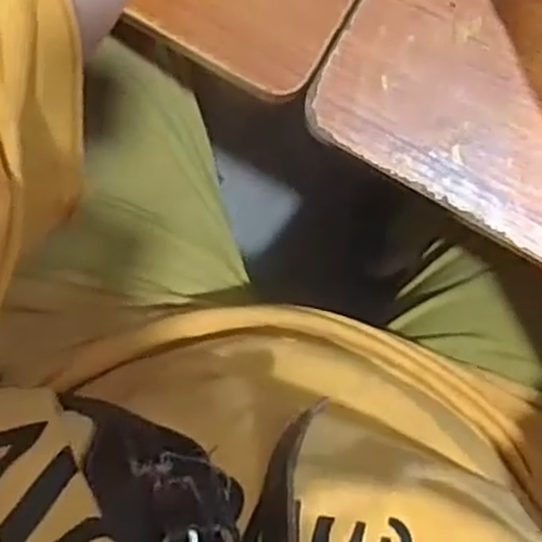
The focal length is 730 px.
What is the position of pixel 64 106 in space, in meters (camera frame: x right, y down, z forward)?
(-0.084, -0.069, 0.305)

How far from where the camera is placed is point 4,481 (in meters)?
0.24

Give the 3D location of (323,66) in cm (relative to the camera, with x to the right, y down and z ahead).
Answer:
(2.6, -10.4, 35.7)

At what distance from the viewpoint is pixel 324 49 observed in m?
0.36

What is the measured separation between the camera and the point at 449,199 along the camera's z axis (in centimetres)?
36.3

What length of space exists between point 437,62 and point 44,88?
0.621 feet

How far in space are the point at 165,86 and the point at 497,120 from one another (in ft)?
0.78

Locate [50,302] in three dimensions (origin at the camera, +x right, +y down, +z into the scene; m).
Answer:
(-0.119, 0.014, 0.430)

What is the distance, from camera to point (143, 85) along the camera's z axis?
48.4 cm

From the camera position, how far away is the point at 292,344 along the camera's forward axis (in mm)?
409

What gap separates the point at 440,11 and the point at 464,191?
9.4 cm

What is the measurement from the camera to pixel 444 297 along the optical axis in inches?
20.04

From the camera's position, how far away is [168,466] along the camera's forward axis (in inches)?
10.81

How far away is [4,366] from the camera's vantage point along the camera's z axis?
456 mm

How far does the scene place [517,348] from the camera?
0.47 m
